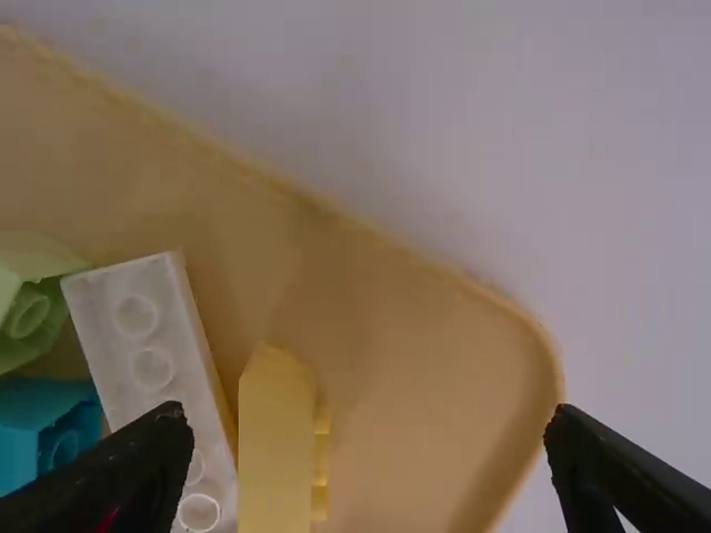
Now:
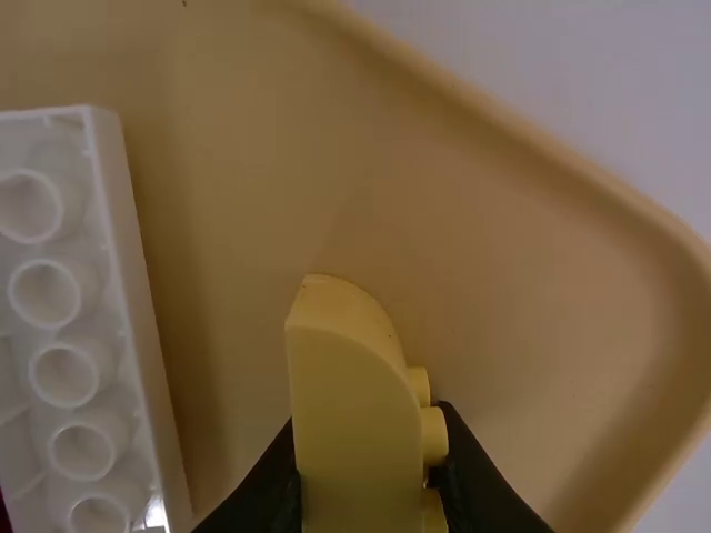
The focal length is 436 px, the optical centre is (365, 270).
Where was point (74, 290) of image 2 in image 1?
[165, 362]
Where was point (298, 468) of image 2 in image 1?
on the gripper
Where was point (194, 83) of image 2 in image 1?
[228, 226]
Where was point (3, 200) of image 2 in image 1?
[119, 311]
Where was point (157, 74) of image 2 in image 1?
[204, 222]
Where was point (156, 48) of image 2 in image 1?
[203, 206]
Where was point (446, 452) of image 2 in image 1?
on the gripper
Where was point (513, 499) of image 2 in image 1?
on the gripper
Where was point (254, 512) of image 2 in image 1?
on the gripper
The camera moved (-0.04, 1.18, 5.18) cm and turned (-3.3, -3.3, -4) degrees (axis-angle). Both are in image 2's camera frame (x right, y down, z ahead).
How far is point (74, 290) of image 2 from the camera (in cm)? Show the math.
Match in image 1: (165, 362)
Lens distortion: small
Without the rotation = (165, 362) rotated by (3.3, 3.3, 4) degrees = (192, 321)
Shift in x = 192 − 74 = 118 px
Pixels from centre = 192 − 365 = -173 px
Depth = (focal length × move right − pixels from centre × move ahead) ÷ shift = (436 × (-0.04) − (-173) × 5.18) ÷ 118 = (-17.44 − (-896.14)) ÷ 118 = 878.7 ÷ 118 = 7.4 cm
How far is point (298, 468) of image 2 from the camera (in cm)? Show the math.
Match in image 1: it moves with the camera, so can't triangulate
Estimated depth ≈ 6.7 cm
